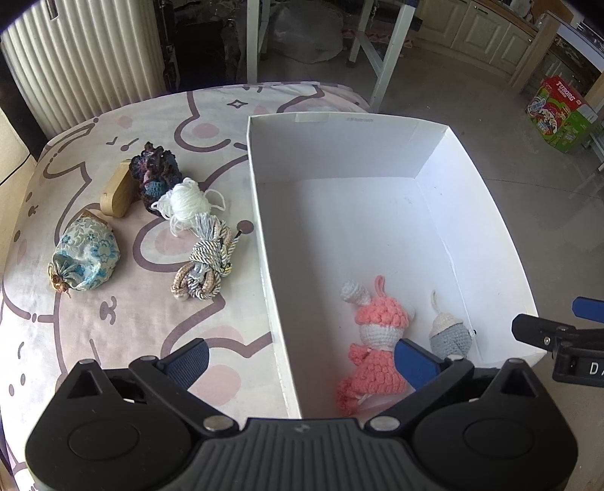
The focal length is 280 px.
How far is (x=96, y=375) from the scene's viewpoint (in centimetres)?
7.2

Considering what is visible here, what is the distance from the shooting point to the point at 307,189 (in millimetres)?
361

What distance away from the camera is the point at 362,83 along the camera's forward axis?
2.561ft

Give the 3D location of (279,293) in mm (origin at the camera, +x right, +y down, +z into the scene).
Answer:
(-25, 17, 299)

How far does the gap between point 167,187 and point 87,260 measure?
0.133m

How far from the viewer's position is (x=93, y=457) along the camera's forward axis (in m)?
0.038

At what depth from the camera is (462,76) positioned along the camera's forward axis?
96.2cm

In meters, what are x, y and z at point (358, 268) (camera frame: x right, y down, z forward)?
(0.065, -0.010, 0.323)

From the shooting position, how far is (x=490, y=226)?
0.256 m

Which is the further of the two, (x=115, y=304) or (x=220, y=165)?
(x=220, y=165)

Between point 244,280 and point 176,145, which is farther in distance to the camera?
point 176,145

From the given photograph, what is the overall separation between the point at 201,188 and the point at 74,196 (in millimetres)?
239

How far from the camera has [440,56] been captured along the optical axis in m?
1.002

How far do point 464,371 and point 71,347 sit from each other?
400 mm

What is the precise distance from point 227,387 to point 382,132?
13.59 inches

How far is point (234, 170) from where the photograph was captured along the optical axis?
36.4cm

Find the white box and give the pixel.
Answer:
(261, 212)

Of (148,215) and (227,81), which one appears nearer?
(148,215)
